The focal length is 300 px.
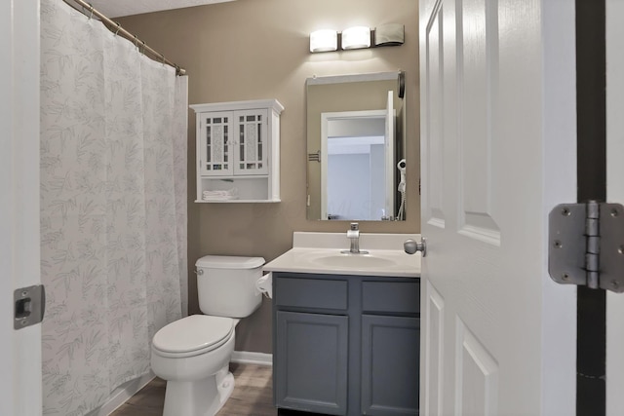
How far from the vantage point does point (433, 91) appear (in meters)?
0.86

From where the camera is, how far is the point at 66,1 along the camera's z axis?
4.73ft

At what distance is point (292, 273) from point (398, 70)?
143 centimetres

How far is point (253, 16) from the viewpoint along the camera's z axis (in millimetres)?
2072

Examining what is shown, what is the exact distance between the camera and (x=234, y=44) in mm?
2107

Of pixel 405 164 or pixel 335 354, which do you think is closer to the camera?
pixel 335 354

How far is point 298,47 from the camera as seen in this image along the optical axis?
202cm

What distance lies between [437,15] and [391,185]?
1.16 metres

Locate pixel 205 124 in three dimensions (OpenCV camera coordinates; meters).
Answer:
(-0.72, -0.57, 2.00)

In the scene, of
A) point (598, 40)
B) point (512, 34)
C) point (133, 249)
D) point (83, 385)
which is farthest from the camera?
point (133, 249)

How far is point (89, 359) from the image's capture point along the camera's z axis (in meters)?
1.43

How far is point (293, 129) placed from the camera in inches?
80.0

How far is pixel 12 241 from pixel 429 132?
1.00 m

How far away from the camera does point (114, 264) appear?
1588 mm

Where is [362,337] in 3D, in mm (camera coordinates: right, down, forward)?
(237, 611, 1396)

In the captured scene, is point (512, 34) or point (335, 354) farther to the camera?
point (335, 354)

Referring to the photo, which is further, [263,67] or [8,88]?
[263,67]

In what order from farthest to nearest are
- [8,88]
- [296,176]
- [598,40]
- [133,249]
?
[296,176] → [133,249] → [8,88] → [598,40]

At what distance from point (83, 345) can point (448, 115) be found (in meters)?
1.80

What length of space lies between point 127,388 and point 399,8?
2.87 m

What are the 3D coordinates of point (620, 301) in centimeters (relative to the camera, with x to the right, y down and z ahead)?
(29, 9, 28)

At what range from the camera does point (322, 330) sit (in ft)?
4.72

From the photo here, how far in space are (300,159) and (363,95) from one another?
22.7 inches
